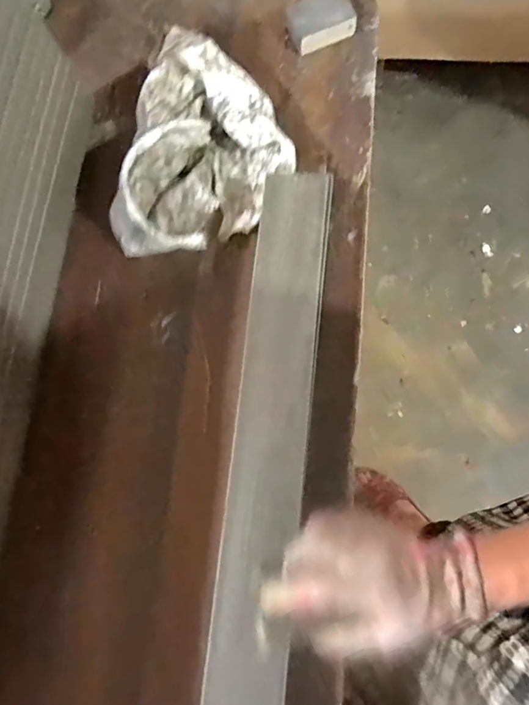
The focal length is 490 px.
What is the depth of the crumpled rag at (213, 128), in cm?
49.9
